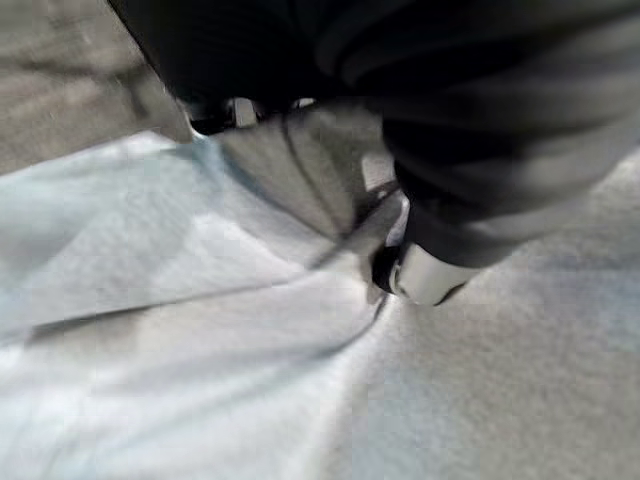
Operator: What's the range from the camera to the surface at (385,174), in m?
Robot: about 0.104 meters
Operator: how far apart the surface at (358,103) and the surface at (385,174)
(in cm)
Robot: about 2.4 centimeters
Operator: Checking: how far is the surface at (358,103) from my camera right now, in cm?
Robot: about 10.0 centimeters
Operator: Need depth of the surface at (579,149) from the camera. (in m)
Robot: about 0.050 meters
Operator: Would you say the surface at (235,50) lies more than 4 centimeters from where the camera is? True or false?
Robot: true
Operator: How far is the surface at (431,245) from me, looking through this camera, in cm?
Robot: about 8.0 centimeters
